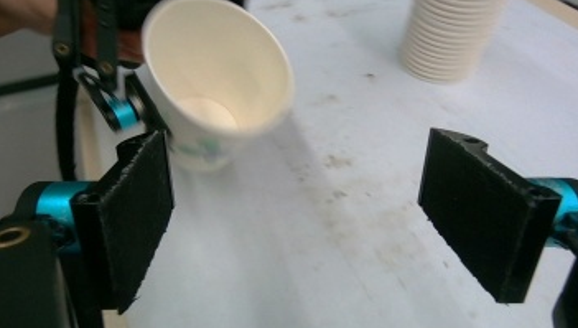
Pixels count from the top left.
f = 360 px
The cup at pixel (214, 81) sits 214 millimetres from the camera.
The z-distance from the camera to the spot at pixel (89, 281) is 72 millimetres.
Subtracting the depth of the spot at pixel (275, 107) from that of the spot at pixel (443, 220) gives -96 millimetres.
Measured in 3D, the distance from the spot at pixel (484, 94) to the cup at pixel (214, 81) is 255 millimetres.
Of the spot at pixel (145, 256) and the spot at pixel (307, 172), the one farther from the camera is the spot at pixel (307, 172).
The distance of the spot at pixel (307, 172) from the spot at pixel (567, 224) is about 203 millimetres.
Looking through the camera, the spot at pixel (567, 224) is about 82 millimetres away.
